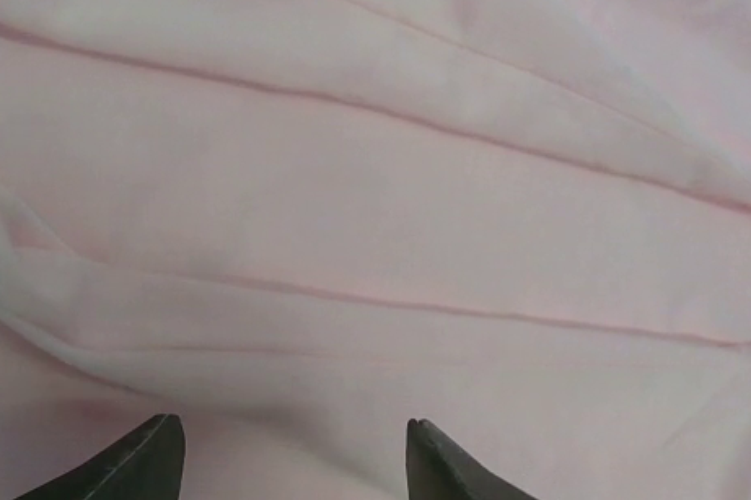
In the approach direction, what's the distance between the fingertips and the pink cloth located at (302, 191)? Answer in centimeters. 7.8
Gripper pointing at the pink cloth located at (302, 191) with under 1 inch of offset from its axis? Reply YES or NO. YES
